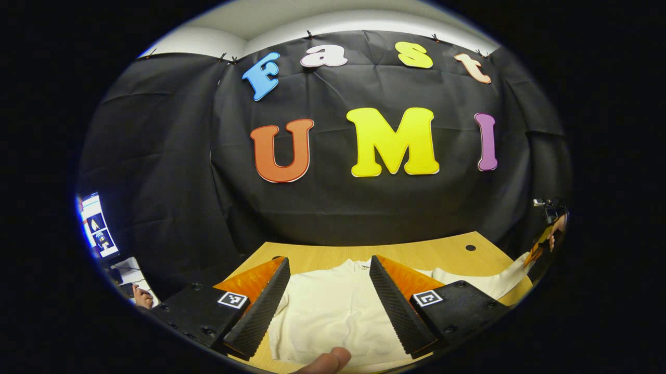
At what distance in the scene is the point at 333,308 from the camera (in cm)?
32.6

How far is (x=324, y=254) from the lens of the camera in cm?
62.4

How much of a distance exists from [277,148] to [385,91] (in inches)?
20.83

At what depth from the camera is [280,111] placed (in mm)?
632

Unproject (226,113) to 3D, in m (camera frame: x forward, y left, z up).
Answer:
(0.647, 0.546, 0.458)

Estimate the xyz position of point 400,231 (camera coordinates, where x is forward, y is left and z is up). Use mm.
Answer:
(635, -286, -194)

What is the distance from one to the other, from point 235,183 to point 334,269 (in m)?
0.614

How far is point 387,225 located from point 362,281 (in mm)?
287

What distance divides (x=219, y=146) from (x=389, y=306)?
36.04 inches

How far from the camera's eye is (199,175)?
0.629m

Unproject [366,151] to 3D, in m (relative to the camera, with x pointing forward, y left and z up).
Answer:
(0.589, -0.126, 0.166)

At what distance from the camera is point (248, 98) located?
0.642 metres

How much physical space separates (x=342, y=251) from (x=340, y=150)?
45.5 centimetres

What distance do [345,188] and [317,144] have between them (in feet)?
0.732

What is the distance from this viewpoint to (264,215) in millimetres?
719

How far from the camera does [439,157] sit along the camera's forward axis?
538 millimetres

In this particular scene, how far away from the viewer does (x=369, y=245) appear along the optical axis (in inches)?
26.25

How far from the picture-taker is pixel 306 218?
2.252ft

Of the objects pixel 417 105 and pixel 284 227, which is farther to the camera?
pixel 284 227
